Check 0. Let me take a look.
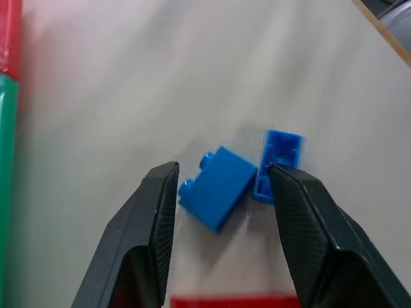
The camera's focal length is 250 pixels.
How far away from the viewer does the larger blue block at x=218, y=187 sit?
4.1 in

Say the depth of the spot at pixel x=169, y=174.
3.7 in

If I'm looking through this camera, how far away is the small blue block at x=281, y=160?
4.5 in

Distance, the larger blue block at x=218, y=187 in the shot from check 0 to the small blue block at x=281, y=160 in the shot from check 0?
1.3 in

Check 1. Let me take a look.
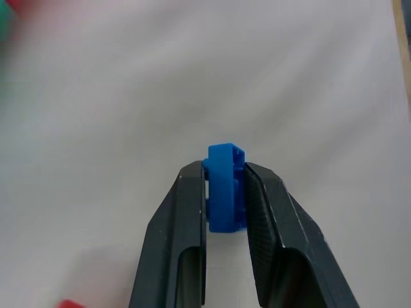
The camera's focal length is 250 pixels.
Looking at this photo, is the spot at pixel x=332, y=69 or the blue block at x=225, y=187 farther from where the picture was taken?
the spot at pixel x=332, y=69

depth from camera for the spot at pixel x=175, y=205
2.7 in

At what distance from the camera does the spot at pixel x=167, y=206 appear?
2.7 in

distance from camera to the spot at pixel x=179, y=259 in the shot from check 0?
4.2 in

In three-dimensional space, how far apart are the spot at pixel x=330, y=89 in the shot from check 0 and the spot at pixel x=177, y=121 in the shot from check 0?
3.1 in

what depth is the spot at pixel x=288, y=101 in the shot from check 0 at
5.0 in

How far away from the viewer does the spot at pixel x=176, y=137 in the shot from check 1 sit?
4.7 in

